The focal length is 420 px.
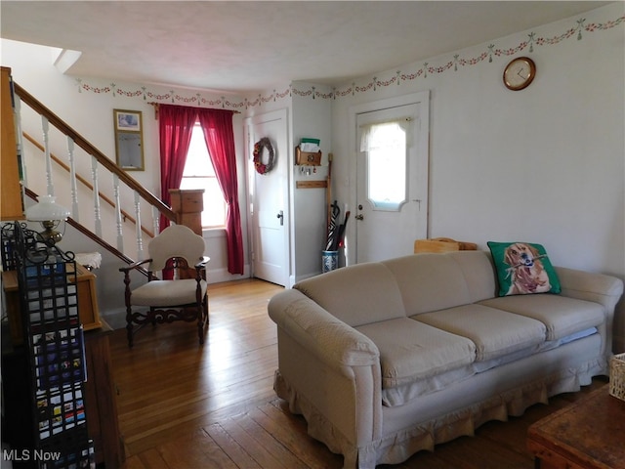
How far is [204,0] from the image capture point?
2527mm

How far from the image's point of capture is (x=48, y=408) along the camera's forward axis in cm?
150

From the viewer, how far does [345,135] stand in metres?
4.90

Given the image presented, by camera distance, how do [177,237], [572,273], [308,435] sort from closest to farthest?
[308,435], [572,273], [177,237]

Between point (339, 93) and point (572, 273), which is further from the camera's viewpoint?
point (339, 93)

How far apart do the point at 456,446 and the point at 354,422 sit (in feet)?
2.11

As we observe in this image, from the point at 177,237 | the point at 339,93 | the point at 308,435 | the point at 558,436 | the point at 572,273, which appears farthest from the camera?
the point at 339,93

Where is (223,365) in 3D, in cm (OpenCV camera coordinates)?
(-64, 95, 302)

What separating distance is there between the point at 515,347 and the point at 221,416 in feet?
5.41

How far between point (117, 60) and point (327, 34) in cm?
201

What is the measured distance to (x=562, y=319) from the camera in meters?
2.40

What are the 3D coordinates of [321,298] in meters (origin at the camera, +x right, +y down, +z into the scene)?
(0.05, 0.36, 2.35)

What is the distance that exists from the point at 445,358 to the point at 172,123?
4193mm

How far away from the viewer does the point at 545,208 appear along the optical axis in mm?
3252

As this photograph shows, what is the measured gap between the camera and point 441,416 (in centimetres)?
204

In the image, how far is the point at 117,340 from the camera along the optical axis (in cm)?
351

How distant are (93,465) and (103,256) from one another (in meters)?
2.24

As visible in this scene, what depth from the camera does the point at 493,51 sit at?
3.47 m

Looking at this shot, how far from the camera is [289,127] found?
190 inches

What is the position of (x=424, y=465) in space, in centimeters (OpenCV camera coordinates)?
(52, 107, 193)

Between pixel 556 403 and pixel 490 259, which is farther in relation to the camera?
pixel 490 259

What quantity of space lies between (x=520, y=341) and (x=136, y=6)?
9.82ft
